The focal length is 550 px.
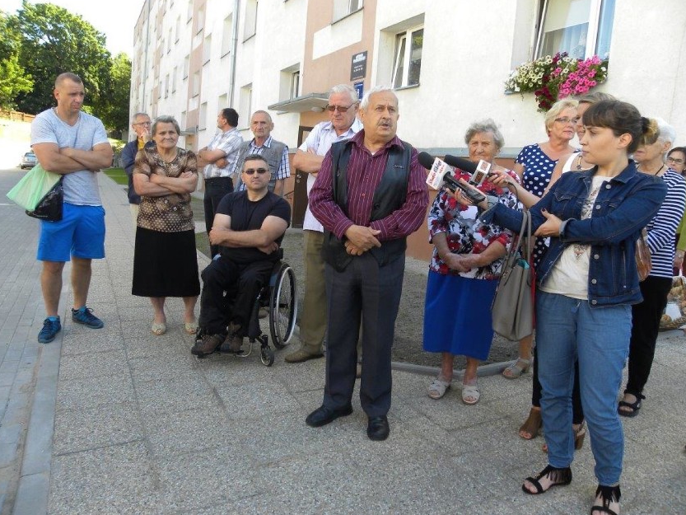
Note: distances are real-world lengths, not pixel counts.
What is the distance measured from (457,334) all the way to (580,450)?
99 cm

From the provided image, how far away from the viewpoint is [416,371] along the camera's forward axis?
4288 mm

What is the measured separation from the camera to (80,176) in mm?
4695

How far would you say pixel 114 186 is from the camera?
90.4 ft

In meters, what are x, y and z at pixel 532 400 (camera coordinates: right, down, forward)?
(1.19, 0.90, 3.45)

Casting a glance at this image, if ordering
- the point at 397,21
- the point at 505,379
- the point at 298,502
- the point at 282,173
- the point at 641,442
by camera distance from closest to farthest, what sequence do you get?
the point at 298,502
the point at 641,442
the point at 505,379
the point at 282,173
the point at 397,21

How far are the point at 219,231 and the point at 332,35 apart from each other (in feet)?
31.6

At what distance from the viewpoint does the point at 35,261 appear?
8231 mm

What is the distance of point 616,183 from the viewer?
2.44 meters

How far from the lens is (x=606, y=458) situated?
8.19 ft

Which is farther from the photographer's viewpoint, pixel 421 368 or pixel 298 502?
pixel 421 368

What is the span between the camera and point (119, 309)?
5.64 meters

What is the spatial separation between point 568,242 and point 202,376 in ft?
8.81

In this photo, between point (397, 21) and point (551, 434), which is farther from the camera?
point (397, 21)

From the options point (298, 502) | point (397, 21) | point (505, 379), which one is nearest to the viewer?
point (298, 502)

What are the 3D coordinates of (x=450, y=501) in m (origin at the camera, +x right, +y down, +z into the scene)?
(0.51, 1.15, 2.59)

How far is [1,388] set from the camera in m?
3.77

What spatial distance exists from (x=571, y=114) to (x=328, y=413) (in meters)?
2.49

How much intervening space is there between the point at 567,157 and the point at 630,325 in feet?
4.29

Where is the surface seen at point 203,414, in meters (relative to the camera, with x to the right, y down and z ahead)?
(-0.86, 0.97, 3.37)

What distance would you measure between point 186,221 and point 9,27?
70411mm

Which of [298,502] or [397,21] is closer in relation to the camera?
[298,502]

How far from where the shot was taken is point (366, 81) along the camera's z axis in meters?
11.1
